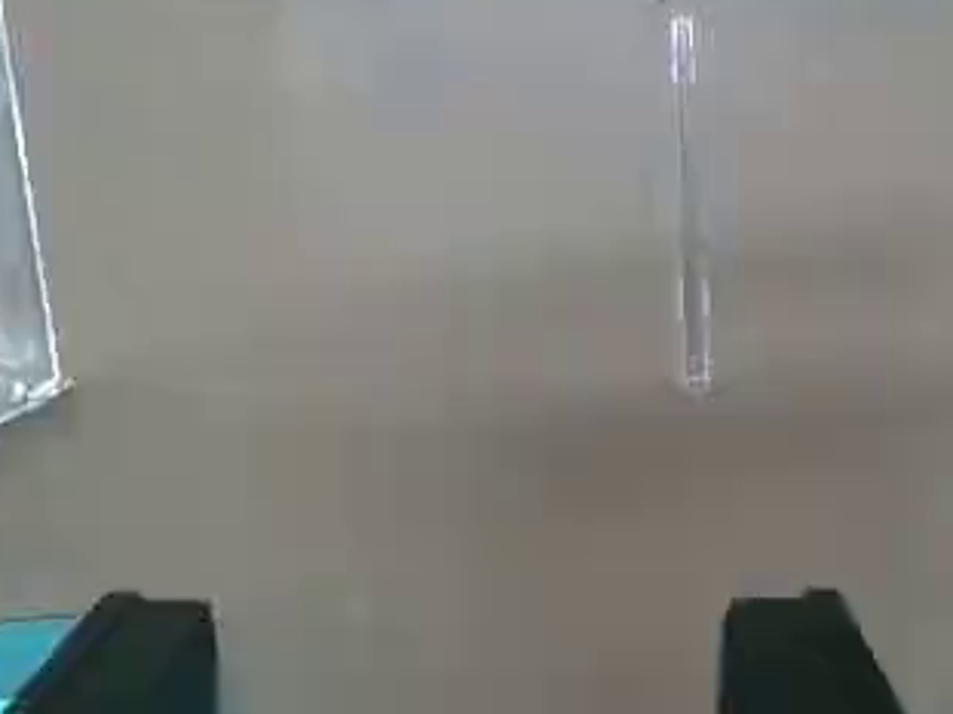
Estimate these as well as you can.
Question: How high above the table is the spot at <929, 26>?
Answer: 0.0 cm

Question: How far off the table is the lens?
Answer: 55.4 cm

